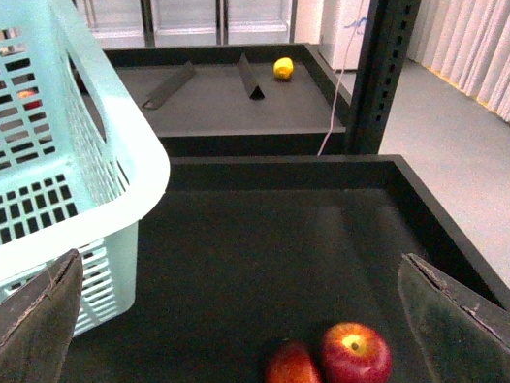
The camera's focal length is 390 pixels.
Question: By how much should the gripper move forward to bring its tips level with the red apple (centimetres)? Return JSON.
Answer: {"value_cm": 19.8}

Question: How far past the fingertips, in the pointing direction, is the elongated red-and-yellow fruit (centimetres)? Return JSON.
Answer: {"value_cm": 18.2}

Question: What planar move lines the claw up with the elongated red-and-yellow fruit, no forward motion (centimetres)? Return JSON. Positive means right and down.
Answer: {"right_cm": 8.7, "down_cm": 33.6}

Question: Move the jaws to point at the red apple: how far each way (centimetres)? Return JSON. Use signs: + is right and down.
Answer: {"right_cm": 15.8, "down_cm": 32.2}

